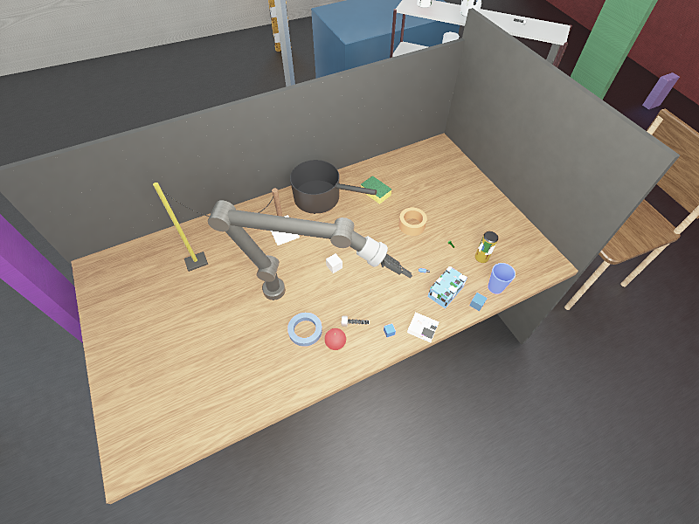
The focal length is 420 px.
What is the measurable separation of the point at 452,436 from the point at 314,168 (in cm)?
131.7

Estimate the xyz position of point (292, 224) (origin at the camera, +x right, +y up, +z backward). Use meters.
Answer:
(-0.163, 0.106, -1.195)

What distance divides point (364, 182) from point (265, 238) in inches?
19.03

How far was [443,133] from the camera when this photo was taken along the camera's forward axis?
2028 mm

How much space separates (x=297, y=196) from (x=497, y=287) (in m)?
0.839

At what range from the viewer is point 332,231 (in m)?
1.202

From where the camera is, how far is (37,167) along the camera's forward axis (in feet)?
4.200

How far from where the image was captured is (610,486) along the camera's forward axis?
5.717 ft

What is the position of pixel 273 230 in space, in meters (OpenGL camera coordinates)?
(-0.220, 0.092, -1.204)

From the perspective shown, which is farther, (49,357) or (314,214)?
(49,357)

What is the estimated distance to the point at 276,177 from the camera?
1754 mm

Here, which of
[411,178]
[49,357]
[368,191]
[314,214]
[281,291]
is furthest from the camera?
[49,357]

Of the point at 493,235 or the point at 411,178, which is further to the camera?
the point at 411,178

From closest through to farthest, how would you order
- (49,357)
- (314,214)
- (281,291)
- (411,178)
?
(281,291) → (314,214) → (411,178) → (49,357)

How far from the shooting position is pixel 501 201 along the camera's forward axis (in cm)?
177.4

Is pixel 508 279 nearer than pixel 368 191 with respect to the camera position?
Yes

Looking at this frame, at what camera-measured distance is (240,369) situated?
135.3 centimetres

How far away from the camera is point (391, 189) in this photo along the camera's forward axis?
1760 mm

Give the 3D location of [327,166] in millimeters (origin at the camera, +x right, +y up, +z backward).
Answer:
(-94, 402, -1760)

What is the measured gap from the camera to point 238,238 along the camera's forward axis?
125.0 cm

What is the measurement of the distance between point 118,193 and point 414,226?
108.2 centimetres

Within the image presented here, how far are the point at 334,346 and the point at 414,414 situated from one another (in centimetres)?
78.5

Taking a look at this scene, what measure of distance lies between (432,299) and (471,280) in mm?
173
